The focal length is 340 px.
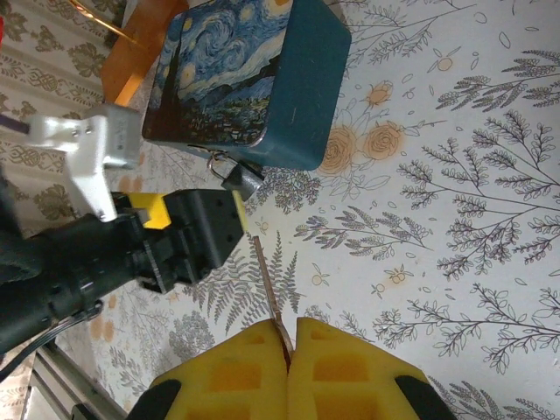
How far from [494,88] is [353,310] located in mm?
170

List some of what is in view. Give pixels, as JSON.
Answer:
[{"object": "key", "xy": [267, 280]}]

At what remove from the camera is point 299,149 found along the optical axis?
25.6 cm

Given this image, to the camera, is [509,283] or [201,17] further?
[201,17]

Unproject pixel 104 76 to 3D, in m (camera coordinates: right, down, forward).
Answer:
(-0.310, -0.232, 0.589)

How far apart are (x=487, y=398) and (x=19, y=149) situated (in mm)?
734

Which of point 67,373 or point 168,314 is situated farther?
point 67,373

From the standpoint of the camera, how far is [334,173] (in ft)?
0.898

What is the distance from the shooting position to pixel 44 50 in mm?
612

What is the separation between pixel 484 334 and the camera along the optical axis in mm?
191

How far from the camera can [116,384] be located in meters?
0.428

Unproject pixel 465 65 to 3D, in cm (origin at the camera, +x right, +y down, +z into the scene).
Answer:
(12.1, -9.5, 22.2)

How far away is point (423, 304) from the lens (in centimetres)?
21.4

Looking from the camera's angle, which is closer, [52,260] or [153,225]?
[52,260]

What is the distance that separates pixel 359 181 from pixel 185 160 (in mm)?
236

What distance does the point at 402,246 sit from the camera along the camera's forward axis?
22.9 centimetres

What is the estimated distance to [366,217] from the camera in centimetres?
25.0

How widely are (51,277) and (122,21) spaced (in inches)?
27.47
